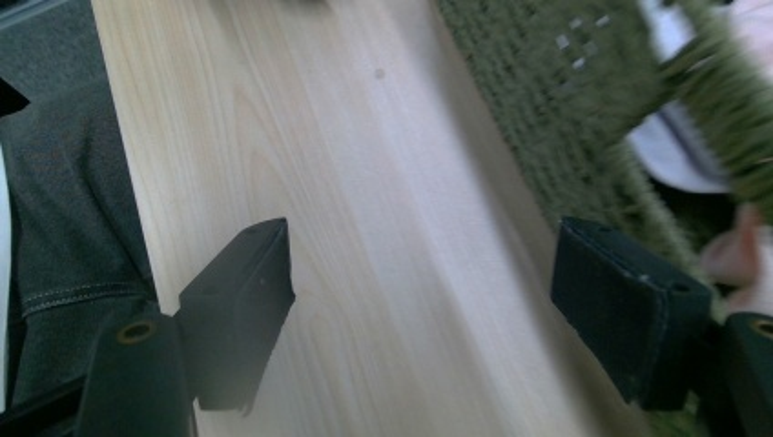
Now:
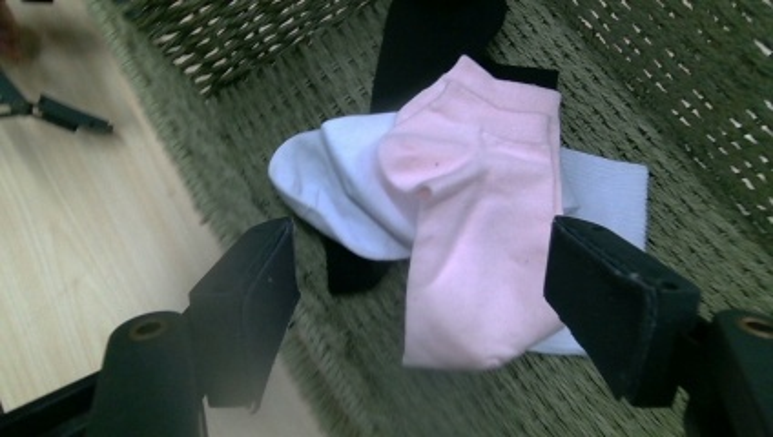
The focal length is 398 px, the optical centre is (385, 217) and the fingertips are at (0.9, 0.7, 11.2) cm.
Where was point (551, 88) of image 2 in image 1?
out of view
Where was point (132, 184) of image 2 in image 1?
[334, 60]
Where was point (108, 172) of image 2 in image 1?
[308, 40]
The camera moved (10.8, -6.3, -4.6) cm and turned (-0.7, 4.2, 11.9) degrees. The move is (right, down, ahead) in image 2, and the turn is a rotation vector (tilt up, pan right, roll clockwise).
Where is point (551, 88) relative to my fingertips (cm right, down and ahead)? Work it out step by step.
In image 1: out of view, so can't triangulate
Depth by eye ≈ 25.3 cm
Right of the camera = (x - centre x) * depth / focal length = (551 - 385) * 25.3 / 398 = 10.6 cm
Down from the camera = (y - centre y) * depth / focal length = (88 - 217) * 25.3 / 398 = -8.2 cm
From the fingertips = (right, down, depth) - fingertips = (10.6, -8.2, 25.3) - (0.9, 0.7, 11.2) = (9.7, -8.9, 14.1) cm
Would the fingertips close on that exact spot? no
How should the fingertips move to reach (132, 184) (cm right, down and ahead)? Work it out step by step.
In image 1: (334, 60)
Lens distortion: small
With the camera's turn undone = (334, 60) rotated by (0.7, -4.2, -11.9) degrees = (271, 69)
Shift in x = 271 - 132 = 139 px
Pixels from centre = 271 - 385 = -114 px
Depth = (focal length * move right - pixels from centre * move ahead) / shift = (398 * 10.8 - (-114) * (-4.6)) / 139 = (4298.4 - 524.4) / 139 = 3774 / 139 = 27.2 cm
Right of the camera ≈ -17.5 cm
Down from the camera ≈ -2.3 cm
From the fingertips = (right, down, depth) - fingertips = (-17.5, -2.3, 27.2) - (0.9, 0.7, 11.2) = (-18.4, -3.0, 16.0) cm
Would the fingertips close on that exact spot? no
